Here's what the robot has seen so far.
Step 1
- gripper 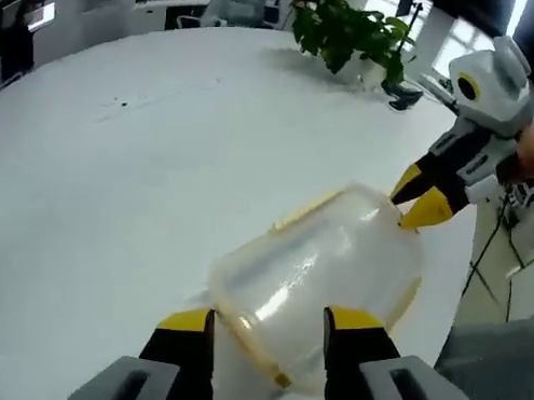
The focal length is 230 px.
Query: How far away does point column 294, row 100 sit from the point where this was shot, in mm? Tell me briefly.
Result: 424 millimetres from the camera.
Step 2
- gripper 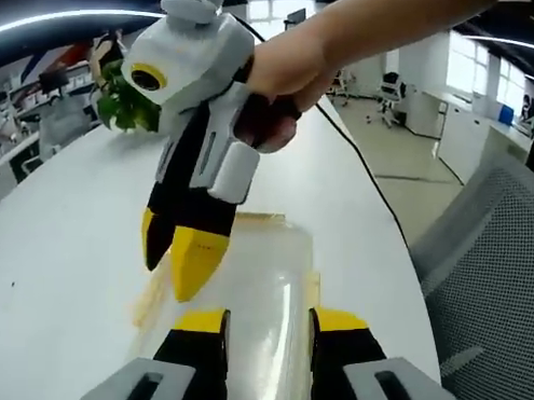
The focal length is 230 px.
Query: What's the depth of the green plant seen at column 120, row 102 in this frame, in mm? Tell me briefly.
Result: Roughly 474 millimetres.
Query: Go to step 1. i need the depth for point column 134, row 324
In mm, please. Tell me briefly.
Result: Roughly 147 millimetres from the viewpoint.
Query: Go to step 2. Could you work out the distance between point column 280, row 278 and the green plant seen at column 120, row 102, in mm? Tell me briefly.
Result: About 582 millimetres.
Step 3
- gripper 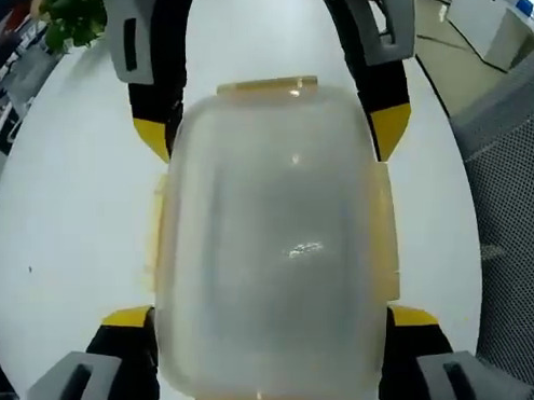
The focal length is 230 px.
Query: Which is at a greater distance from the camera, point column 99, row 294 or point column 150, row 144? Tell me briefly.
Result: Point column 99, row 294.
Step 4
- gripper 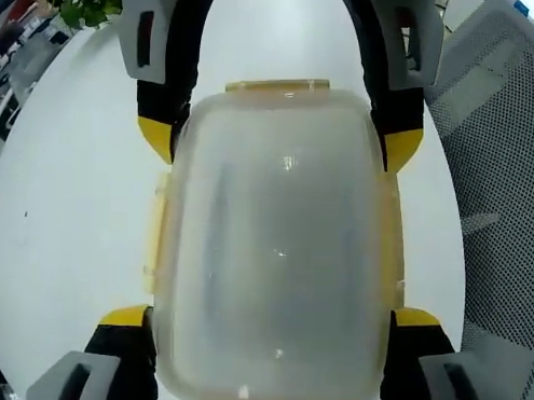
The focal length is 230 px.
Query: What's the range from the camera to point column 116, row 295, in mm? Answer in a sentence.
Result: The depth is 170 millimetres.
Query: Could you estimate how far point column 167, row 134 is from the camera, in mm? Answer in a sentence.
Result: That's 116 millimetres.
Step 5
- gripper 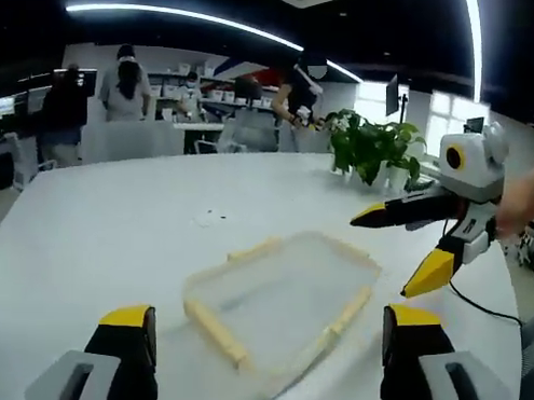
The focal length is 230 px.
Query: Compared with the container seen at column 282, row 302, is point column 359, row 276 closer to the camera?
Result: no
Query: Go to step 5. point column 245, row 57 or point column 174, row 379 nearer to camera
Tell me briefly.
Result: Closer: point column 174, row 379
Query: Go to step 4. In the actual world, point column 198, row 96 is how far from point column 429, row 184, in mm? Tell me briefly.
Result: ~252 millimetres
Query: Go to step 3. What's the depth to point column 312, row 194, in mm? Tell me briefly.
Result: Roughly 137 millimetres.
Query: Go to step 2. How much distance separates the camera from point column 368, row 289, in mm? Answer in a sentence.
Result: I'd estimate 211 millimetres.
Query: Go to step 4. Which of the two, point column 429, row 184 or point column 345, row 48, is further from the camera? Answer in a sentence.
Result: Point column 345, row 48 is further away.
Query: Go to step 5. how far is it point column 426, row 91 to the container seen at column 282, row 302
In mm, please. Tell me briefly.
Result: approx 6005 millimetres
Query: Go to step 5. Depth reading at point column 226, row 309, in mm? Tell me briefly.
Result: Maybe 225 millimetres.
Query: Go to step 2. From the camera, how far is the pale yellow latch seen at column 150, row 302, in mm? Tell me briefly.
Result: About 205 millimetres from the camera.
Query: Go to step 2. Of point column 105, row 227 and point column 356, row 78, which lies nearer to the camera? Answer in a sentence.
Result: I'd say point column 105, row 227.
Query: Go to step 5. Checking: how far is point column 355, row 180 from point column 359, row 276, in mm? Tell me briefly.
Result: 605 millimetres or so.
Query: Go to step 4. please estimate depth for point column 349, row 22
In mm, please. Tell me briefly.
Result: Estimated at 257 millimetres.
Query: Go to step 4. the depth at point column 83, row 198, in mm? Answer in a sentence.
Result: Point column 83, row 198 sits about 214 millimetres away.
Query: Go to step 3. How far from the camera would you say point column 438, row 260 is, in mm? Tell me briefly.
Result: 138 millimetres.
